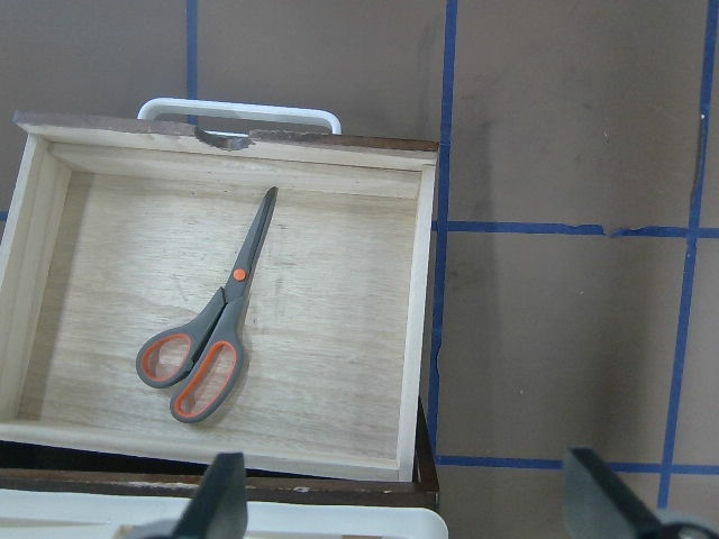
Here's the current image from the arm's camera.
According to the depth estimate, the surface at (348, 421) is 40.4 centimetres from the camera.
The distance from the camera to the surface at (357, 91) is 49.3 centimetres.
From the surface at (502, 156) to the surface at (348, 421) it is 28.3 centimetres.
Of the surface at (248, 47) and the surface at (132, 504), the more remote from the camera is the surface at (248, 47).
